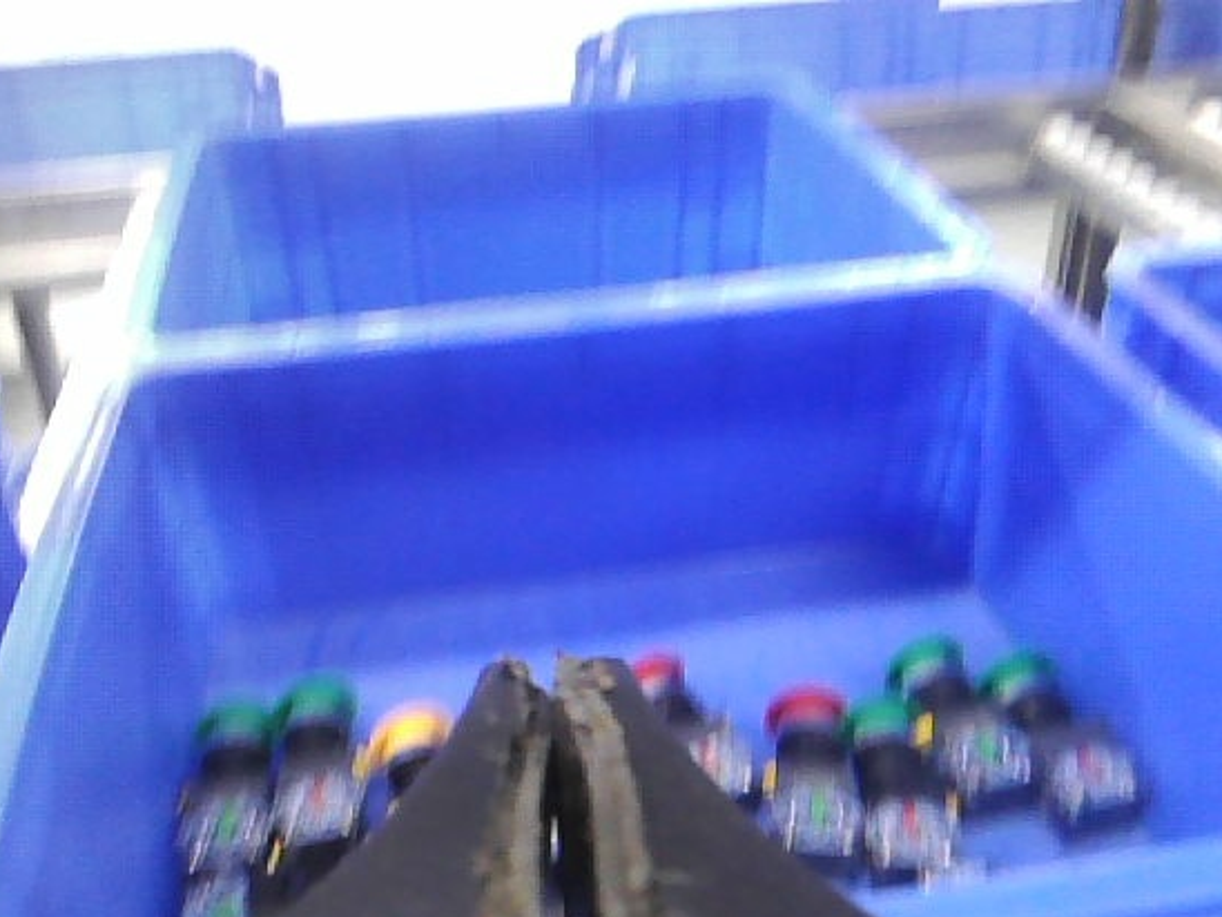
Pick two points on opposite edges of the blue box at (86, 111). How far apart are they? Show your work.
Actual size ≈ 11.3 cm
Opposite edges: (84, 62), (88, 155)
Apparent size = √((88 − 84)² + (155 − 62)²) = 93 px
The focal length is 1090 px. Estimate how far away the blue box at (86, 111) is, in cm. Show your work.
Depth = focal length × actual size ÷ apparent size = 1090 × 11.3 ÷ 93 = 132.4 cm
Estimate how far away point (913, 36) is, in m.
1.53
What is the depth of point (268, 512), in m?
0.54
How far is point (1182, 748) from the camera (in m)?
0.43
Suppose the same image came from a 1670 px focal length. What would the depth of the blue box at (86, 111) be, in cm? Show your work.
Depth = focal length × actual size ÷ apparent size = 1670 × 11.3 ÷ 93 = 202.9 cm
